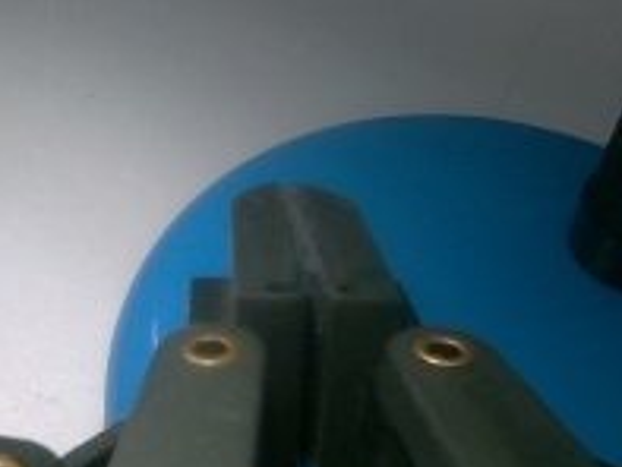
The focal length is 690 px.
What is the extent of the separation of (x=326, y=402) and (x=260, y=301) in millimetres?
14

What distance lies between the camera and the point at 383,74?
229 millimetres

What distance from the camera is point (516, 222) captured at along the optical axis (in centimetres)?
15.0

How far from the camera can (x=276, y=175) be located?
16.0 centimetres

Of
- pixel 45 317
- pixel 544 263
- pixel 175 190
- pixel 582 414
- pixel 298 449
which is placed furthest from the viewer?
pixel 175 190

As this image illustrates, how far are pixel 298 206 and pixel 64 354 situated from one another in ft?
0.27

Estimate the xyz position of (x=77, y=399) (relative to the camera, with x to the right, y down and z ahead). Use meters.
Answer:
(-0.052, 0.037, 0.149)

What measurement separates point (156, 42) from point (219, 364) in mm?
196

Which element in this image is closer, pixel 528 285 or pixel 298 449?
pixel 298 449

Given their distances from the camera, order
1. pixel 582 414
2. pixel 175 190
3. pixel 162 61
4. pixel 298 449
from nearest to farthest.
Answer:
pixel 298 449 < pixel 582 414 < pixel 175 190 < pixel 162 61

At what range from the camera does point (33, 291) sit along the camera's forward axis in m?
0.17

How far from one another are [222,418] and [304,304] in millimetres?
23

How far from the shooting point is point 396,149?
165mm

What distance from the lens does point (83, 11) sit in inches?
10.08

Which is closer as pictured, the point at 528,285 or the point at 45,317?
the point at 528,285

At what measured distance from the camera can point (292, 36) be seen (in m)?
0.24

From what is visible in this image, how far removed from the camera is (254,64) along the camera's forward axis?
23.2 cm

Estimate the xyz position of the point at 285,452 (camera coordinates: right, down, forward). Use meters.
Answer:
(-0.003, 0.026, 0.082)

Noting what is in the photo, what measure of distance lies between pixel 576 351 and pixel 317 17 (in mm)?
163

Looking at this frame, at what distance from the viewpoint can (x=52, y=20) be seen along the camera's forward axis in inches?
9.92

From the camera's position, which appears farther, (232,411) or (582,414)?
(582,414)

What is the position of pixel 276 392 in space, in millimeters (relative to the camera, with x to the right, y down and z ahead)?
(-4, 19, 82)

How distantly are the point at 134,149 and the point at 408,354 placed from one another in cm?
15.0
